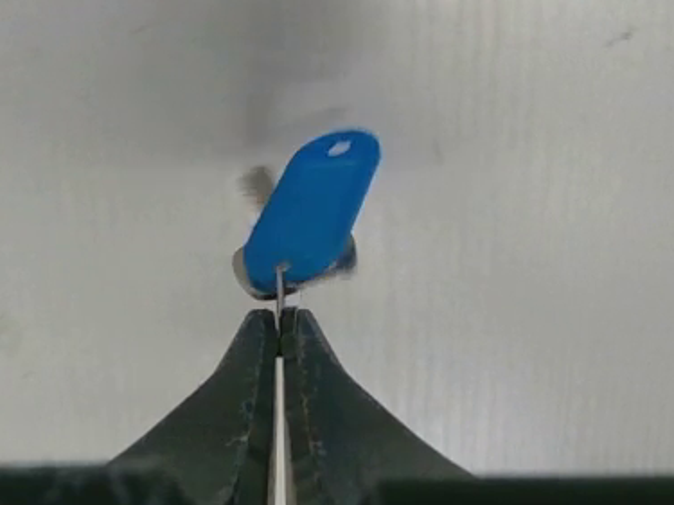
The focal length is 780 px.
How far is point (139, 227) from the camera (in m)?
0.209
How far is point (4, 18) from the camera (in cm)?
18.7
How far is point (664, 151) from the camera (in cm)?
19.6
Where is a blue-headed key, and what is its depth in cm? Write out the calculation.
Pixel: (299, 241)
Edge pixels: (270, 191), (352, 237)
Span in the image = √((352 - 270)² + (237 - 191)²) = 94 px
Physical span ≈ 2.1 cm
Depth = focal length × physical span / span in the image = 780 × 2.1 / 94 = 17.4 cm
